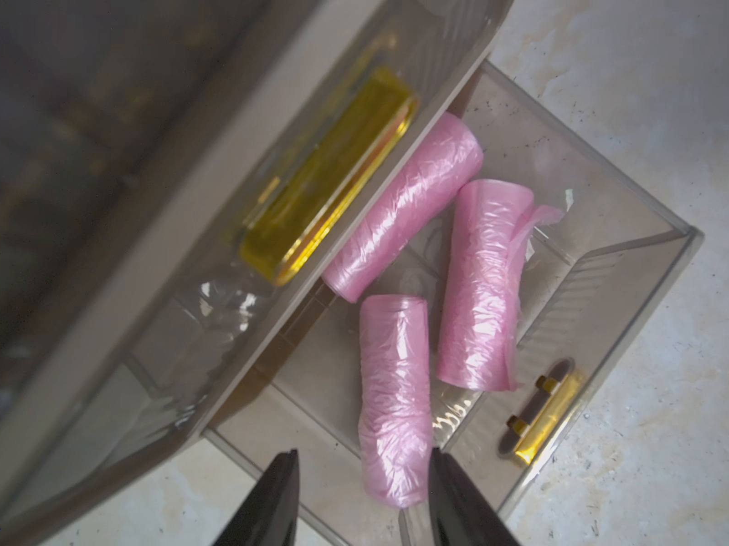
Nearer to camera: point (699, 478), or point (467, 266)?
=> Point (467, 266)
Checking: how far is point (515, 93) from my camera right now?
=> Approx. 20.6 cm
Tell me how far into the scene point (689, 495) sits, measured from the camera.
=> Approx. 17.7 cm
Taking depth into account, what's the distance between point (699, 478) and point (652, 21)?
=> Approx. 26.7 cm
